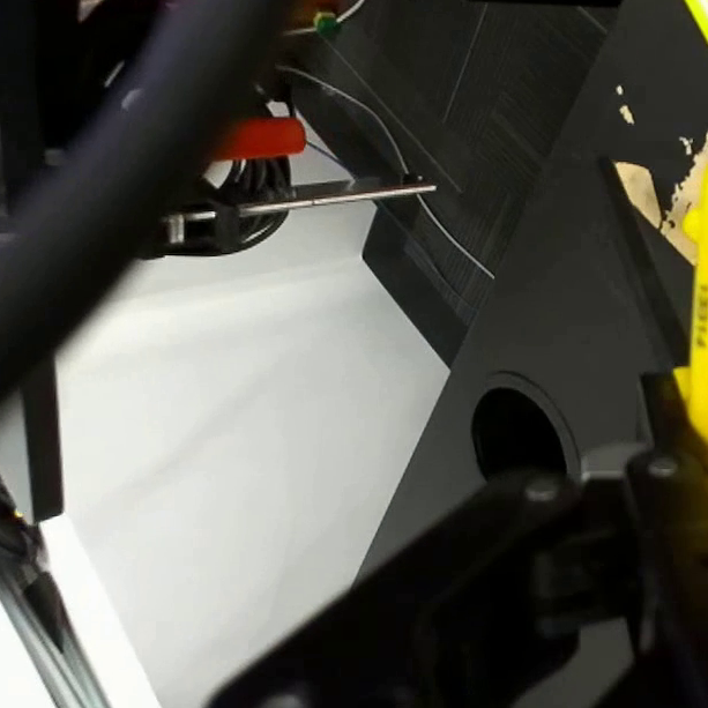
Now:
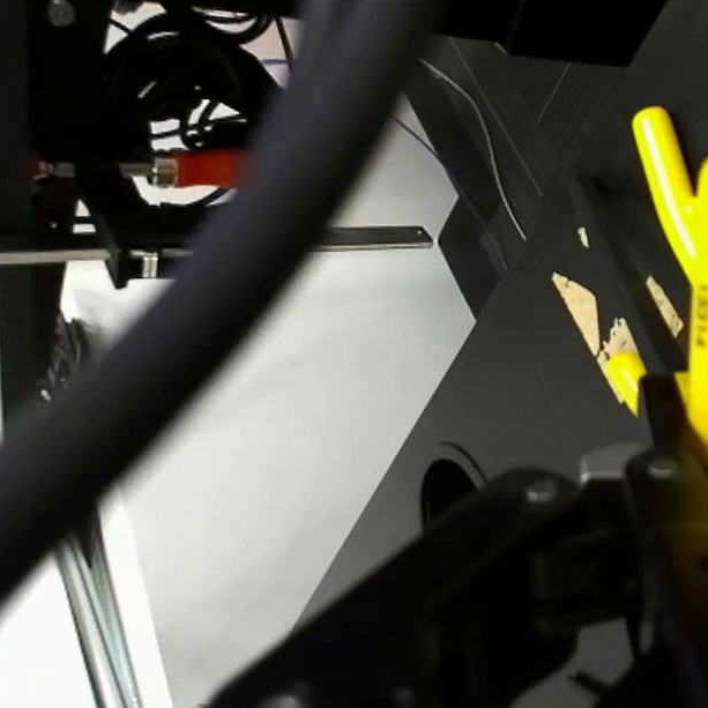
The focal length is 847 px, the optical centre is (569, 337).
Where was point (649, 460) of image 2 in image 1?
on the gripper
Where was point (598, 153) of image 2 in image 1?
[633, 24]
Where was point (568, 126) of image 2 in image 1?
[476, 117]
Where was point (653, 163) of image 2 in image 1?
[703, 9]
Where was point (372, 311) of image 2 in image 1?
[310, 335]
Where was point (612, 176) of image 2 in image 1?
[652, 42]
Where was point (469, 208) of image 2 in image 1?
[390, 219]
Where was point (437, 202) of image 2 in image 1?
[352, 218]
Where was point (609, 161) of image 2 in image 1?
[646, 28]
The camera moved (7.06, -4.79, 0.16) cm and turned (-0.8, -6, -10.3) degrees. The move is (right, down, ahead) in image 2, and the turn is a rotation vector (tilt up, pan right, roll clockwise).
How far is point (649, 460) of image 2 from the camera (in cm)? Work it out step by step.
Match in image 1: it moves with the camera, so can't triangulate
Depth by eye ≈ 12.8 cm
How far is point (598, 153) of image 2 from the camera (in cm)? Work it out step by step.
Match in image 1: (633, 24)
Lens distortion: small
Without the rotation = (633, 24) rotated by (0.8, 6, 10.3) degrees = (781, 30)
Disparity in x = 781 − 598 = 183 px
Pixels from centre = 781 − 569 = 212 px
Depth = (focal length × move right − pixels from centre × move ahead) / disparity = (847 × 7.06 − 212 × 0.16) / 183 = (5979.82 − 33.92) / 183 = 5945.9 / 183 = 32.5 cm
